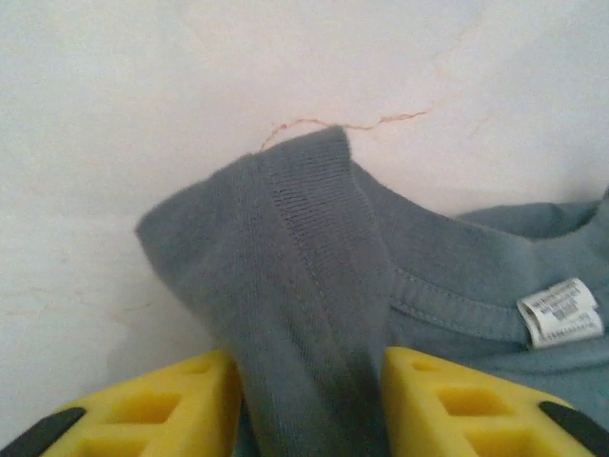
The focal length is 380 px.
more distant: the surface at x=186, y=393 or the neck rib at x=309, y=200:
The neck rib at x=309, y=200
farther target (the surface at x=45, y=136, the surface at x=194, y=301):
The surface at x=45, y=136
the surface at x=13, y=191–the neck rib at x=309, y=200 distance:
8.9 cm
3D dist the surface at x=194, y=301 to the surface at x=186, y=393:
2.4 cm
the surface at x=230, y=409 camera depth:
8.4 cm
